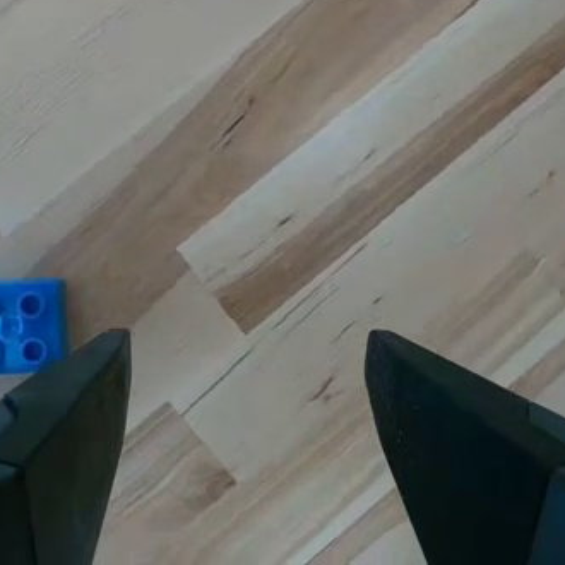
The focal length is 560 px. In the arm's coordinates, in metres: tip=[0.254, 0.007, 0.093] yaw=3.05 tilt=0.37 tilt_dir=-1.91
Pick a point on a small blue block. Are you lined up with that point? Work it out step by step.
Small blue block: at (16, 309)
Going straight down, the gripper lands at: (210, 314)
Error right in the picture ≈ -0.068 m
Error up in the picture ≈ 0.004 m
Picture right, in the arm's axes = (cos(yaw), sin(yaw)) = (cos(3.05), sin(3.05)) = (-0.996, 0.091)
Picture up, in the arm's axes = (-sin(yaw), cos(yaw)) = (-0.091, -0.996)
Move = error right * picture right + error up * picture up = -0.068 * (-0.996, 0.091) + 0.004 * (-0.091, -0.996) = (0.067, -0.010) m
New position = tip + move = (0.254, 0.007) + (0.067, -0.010) = (0.321, -0.003) m
Distance to move = sqrt(0.067^2 + (-0.010)^2) = 0.068 m
Lined up (within 0.02 m)? 0.068 >= 0.02, so no
